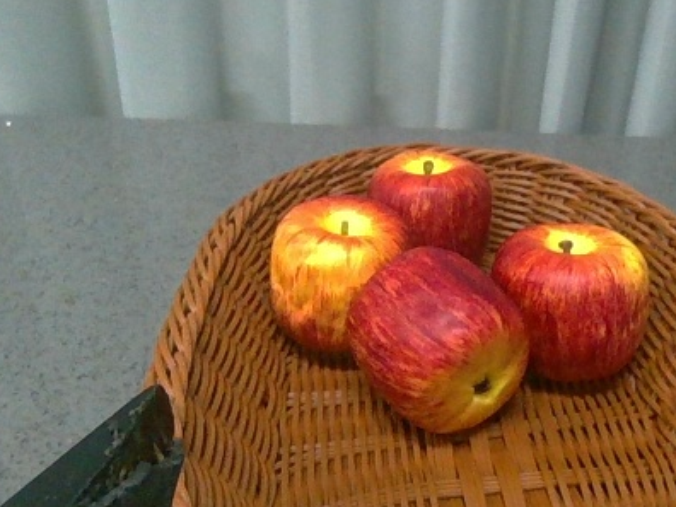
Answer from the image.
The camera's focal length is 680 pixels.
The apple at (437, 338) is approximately 3 inches in width.
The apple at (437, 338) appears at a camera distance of 10 inches.
